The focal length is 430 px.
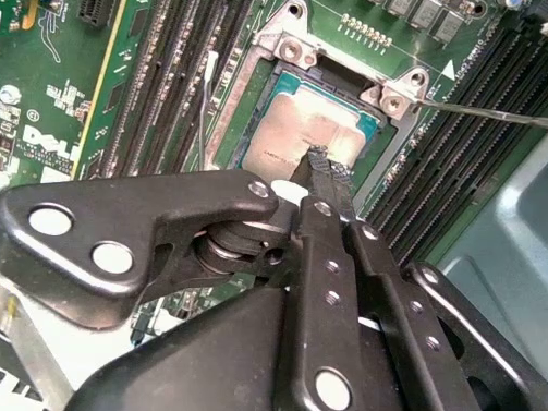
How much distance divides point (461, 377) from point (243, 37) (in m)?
0.141

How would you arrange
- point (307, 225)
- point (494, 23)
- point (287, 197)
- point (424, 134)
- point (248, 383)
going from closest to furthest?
1. point (248, 383)
2. point (307, 225)
3. point (287, 197)
4. point (494, 23)
5. point (424, 134)

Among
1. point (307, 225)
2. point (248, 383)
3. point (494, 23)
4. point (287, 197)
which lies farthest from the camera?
point (494, 23)

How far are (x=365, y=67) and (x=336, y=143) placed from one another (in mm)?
32

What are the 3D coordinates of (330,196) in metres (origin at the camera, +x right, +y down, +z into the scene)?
(0.018, -0.003, 0.138)

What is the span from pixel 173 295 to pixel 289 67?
0.439ft

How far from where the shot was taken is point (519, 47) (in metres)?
0.163

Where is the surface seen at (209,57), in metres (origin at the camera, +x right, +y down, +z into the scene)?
(-0.025, -0.059, 0.172)

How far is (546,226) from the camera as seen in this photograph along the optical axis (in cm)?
17.0

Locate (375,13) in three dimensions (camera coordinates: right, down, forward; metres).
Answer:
(0.038, -0.073, 0.163)

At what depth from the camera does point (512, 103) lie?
173mm

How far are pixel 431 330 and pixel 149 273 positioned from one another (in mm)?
58

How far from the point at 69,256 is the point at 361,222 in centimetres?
8.7

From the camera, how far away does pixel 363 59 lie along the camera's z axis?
0.171 meters

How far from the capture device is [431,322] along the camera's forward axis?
0.301ft

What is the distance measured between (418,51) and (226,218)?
0.380 feet

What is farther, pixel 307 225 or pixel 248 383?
pixel 307 225

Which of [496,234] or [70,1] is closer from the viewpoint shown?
[70,1]

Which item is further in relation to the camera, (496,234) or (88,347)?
(496,234)

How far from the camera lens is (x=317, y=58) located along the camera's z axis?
0.558 ft

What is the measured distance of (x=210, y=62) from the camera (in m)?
0.173

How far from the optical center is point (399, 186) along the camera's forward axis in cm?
19.6

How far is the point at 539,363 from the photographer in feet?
0.470
